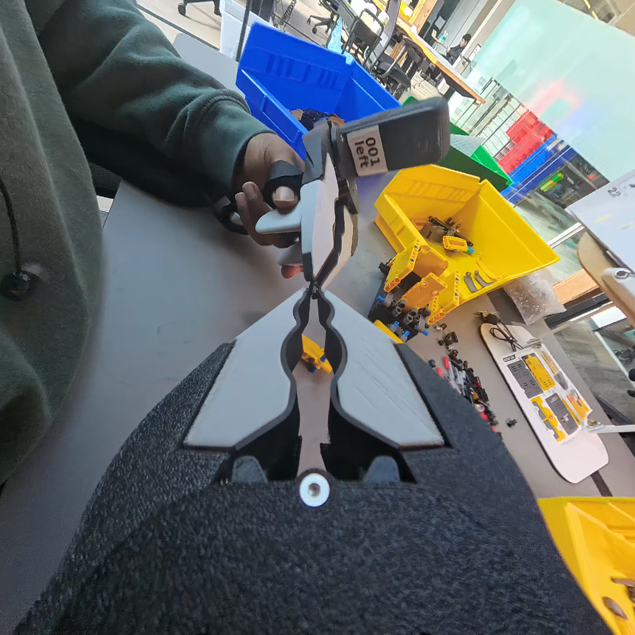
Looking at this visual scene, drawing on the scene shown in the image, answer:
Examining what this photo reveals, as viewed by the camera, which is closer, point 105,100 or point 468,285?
point 105,100

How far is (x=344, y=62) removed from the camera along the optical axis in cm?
52.4

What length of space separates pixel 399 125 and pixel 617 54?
5.343 metres

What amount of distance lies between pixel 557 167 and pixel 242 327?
5381 mm

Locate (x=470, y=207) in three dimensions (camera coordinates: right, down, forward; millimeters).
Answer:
(328, -236, 571)

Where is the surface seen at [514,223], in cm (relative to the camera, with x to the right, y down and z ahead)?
(38.5, -18.5, 52.1)

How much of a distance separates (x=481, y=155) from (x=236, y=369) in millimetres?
973

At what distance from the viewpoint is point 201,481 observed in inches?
2.22

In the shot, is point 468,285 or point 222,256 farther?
point 468,285

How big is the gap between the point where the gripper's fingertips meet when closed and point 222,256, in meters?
0.157

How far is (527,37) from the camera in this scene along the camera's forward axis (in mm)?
3875

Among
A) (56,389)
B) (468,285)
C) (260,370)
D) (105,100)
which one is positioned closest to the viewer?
(260,370)

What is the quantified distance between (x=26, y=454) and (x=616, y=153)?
5.024 m

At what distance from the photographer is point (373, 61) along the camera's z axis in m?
2.769

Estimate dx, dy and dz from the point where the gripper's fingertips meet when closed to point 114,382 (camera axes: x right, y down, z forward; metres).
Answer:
(-0.133, 0.057, 0.022)

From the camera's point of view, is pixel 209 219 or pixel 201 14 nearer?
pixel 209 219

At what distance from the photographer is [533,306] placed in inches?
20.80

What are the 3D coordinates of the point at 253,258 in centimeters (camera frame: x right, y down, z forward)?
(-6.9, -6.3, 28.6)

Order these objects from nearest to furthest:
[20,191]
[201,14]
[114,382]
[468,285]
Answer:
1. [20,191]
2. [114,382]
3. [468,285]
4. [201,14]

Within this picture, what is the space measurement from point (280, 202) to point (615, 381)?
3707 mm

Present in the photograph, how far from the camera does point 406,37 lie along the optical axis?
9.022ft

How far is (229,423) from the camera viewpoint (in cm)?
6.8

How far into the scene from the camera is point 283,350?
9.2cm

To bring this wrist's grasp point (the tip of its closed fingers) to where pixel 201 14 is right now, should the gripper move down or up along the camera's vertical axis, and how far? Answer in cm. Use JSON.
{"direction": "up", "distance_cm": 280.4}

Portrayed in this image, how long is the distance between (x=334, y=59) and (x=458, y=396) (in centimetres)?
66.6

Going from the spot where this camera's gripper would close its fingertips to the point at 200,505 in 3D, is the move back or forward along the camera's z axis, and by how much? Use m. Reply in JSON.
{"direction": "back", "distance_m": 0.104}

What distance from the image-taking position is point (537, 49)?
12.332ft
